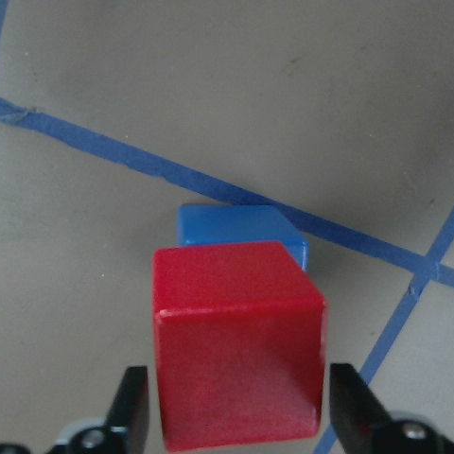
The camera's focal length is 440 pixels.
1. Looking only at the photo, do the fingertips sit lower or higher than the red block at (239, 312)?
Lower.
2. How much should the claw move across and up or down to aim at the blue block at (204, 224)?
1.2 centimeters left, 5.5 centimeters up.
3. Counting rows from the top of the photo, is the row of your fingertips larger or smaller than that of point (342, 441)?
Smaller.
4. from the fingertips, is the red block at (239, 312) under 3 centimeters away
No.
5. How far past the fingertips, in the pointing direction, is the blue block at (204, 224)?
3.2 centimeters.
